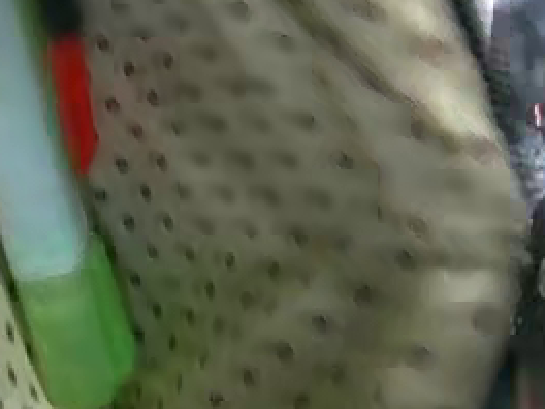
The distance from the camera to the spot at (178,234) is 15 cm.
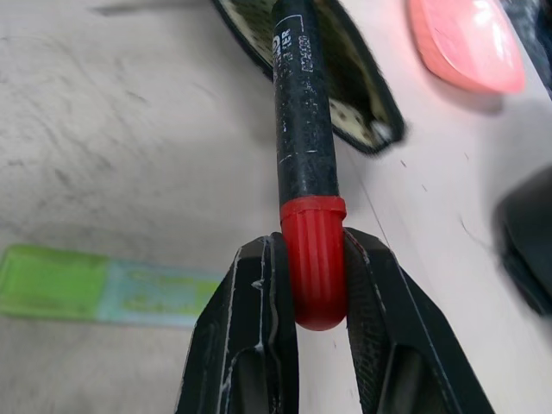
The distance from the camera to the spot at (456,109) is 33 cm.
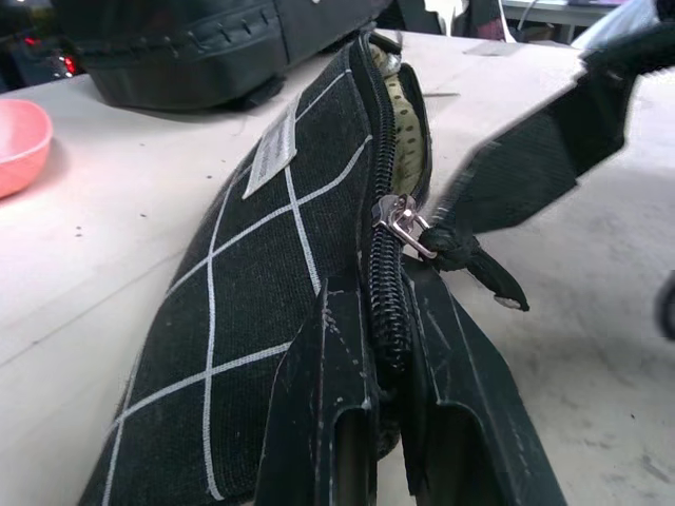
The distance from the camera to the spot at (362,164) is 12 cm.
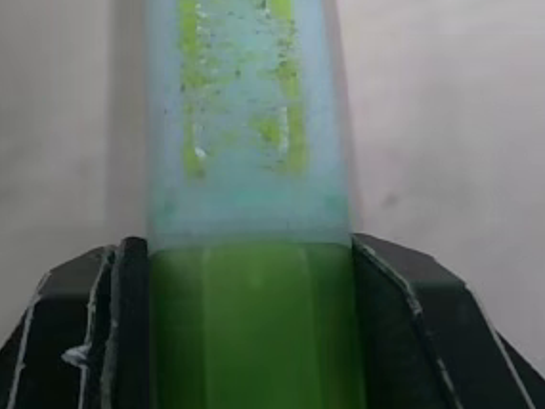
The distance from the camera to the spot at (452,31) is 12 cm.
